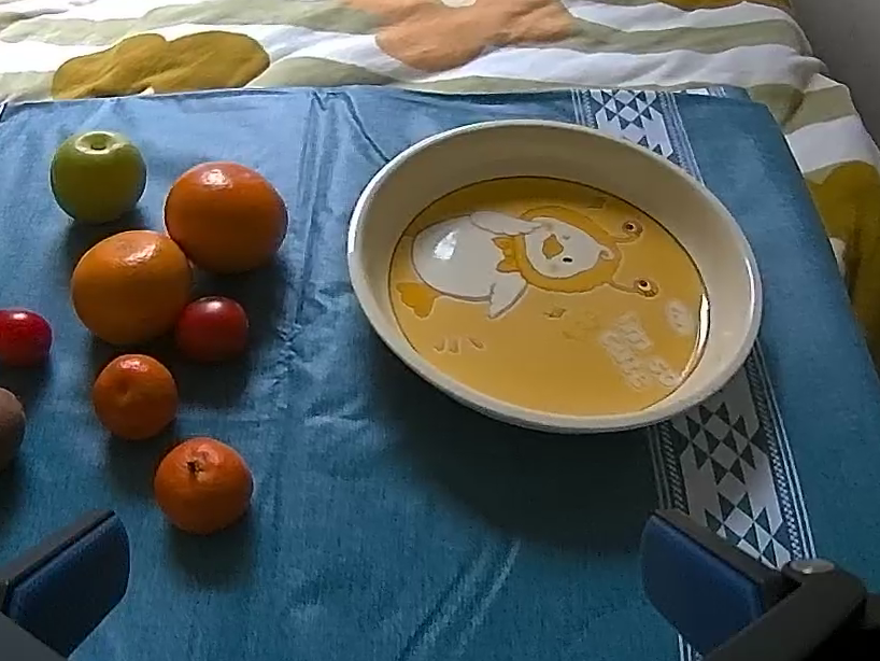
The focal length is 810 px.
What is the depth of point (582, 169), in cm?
43.3
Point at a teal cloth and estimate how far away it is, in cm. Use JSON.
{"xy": [430, 566], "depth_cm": 30.5}
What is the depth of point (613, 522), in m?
0.32
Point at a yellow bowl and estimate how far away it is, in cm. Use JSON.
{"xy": [449, 163], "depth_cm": 42.5}
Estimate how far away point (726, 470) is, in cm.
33.1
